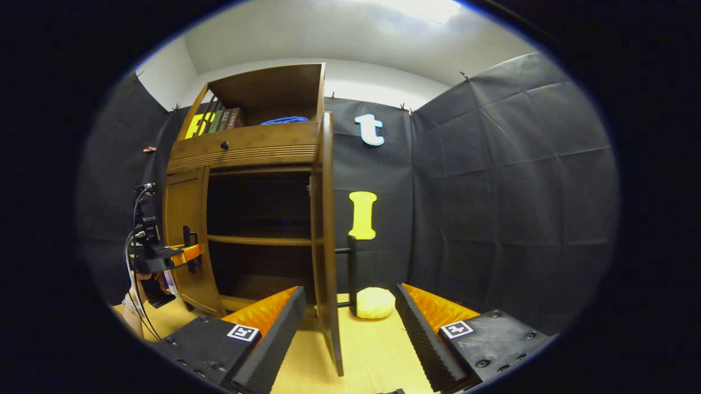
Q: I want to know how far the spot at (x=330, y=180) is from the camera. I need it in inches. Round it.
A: 8 inches, roughly.
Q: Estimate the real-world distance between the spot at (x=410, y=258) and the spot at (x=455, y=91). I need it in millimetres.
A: Best guess: 1234 millimetres.
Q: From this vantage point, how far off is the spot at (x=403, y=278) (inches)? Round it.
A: The spot at (x=403, y=278) sits about 43 inches away.
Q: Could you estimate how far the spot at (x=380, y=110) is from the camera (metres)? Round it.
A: The camera is 1.23 metres from the spot at (x=380, y=110).
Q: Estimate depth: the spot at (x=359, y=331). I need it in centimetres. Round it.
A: The depth is 46 centimetres.
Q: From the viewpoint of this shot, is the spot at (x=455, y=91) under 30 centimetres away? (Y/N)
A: N.
